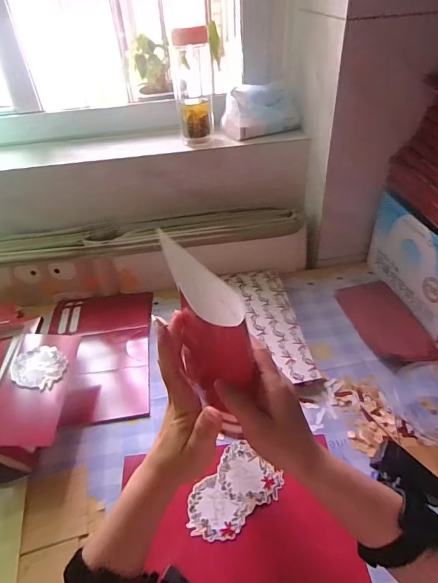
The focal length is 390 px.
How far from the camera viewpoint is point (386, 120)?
0.613 metres

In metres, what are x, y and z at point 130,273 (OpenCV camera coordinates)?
(-0.165, -0.034, 0.726)

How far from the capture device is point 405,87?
58.4 cm

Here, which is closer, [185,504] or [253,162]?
[185,504]

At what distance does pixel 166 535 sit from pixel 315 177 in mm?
616

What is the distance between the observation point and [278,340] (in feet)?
2.022

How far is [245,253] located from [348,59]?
13.98 inches

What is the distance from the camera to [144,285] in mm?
733

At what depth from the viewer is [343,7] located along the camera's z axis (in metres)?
0.536

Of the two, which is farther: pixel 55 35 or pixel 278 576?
pixel 55 35

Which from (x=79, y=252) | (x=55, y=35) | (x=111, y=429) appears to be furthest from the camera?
(x=55, y=35)

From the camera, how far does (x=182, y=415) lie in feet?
1.043

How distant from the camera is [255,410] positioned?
323 mm

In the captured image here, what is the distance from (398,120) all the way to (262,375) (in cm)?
51.3

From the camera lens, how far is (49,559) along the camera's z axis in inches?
16.41

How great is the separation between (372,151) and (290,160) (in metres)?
0.312

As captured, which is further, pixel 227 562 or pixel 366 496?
pixel 227 562

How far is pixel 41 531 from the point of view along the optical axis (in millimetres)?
439

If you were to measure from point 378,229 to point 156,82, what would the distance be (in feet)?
1.988

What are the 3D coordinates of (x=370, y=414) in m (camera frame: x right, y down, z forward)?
(0.204, 0.165, 0.521)

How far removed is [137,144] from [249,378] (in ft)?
2.049

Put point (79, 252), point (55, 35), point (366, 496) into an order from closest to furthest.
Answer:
point (366, 496), point (79, 252), point (55, 35)

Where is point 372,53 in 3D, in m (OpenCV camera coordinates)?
(0.219, -0.342, 0.555)
